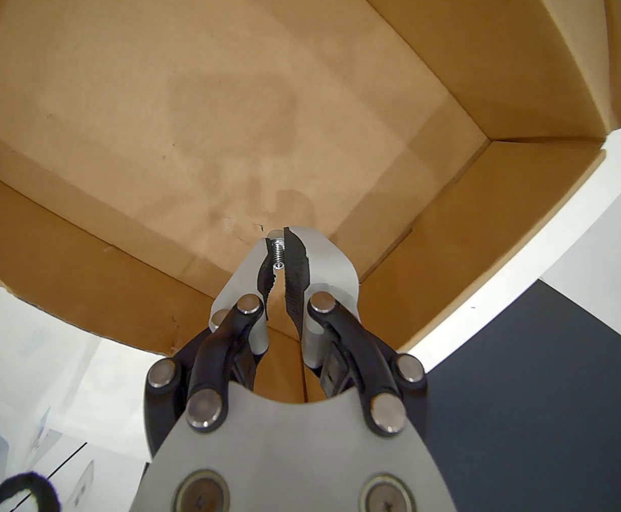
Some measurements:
what is distance of the spot at pixel (199, 118) to the camera
Report lengths in centimetres.

12.8

Quick one: depth of the spot at pixel (432, 354)? Report lengths in centimetres.

24.1

Estimate the distance from the camera to the spot at pixel (141, 32). Report lengths in centimetres.

10.7

camera to the spot at pixel (381, 70) distance pls
Report lengths in centimetres.

12.7

Tell me how far into the scene the spot at pixel (409, 273) sits, measured from the camera. Report lengths in centimetres.

15.2

Say the depth of the spot at pixel (103, 164). Report lengths in centimetres.

13.2

Estimate the camera's range to the spot at pixel (192, 332). Report lengths in centimetres.

14.7

